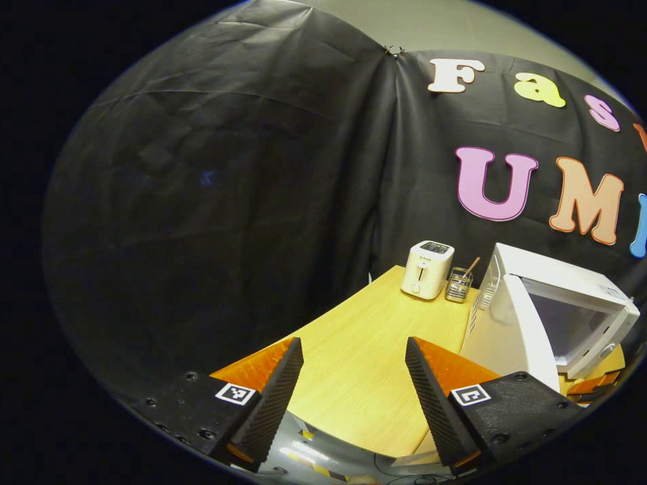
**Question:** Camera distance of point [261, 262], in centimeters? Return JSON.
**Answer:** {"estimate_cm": 55.5}

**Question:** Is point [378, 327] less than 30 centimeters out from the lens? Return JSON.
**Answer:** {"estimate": false}

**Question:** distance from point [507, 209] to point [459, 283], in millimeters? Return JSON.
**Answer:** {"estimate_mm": 356}

